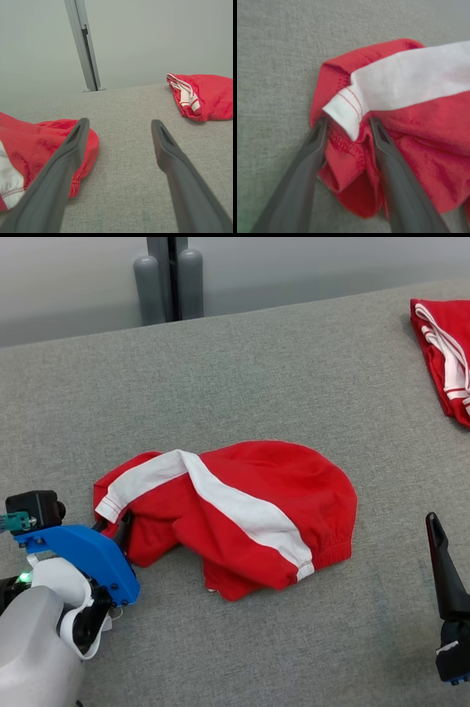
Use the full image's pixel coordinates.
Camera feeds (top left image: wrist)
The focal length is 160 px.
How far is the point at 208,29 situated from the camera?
560 millimetres

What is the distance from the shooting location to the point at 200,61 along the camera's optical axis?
62.9cm

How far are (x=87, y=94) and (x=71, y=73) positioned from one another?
325 mm

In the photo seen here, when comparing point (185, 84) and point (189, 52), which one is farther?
point (189, 52)

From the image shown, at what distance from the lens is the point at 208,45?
59.1 centimetres

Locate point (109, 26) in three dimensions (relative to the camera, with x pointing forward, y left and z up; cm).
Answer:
(57.3, 2.6, 33.1)

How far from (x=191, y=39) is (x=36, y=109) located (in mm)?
587

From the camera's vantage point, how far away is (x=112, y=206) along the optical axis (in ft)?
0.567

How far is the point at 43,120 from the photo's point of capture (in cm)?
32.2

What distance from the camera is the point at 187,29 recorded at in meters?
0.564

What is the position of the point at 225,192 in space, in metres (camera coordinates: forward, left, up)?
(0.168, -0.121, -0.084)

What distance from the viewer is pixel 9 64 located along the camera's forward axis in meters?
0.665

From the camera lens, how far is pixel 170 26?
56.2cm

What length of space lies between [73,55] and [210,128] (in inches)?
22.42

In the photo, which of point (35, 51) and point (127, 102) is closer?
point (127, 102)

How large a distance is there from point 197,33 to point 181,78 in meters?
0.352

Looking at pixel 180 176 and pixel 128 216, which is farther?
pixel 128 216

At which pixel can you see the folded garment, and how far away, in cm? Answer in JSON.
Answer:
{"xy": [220, 97], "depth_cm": 27.9}
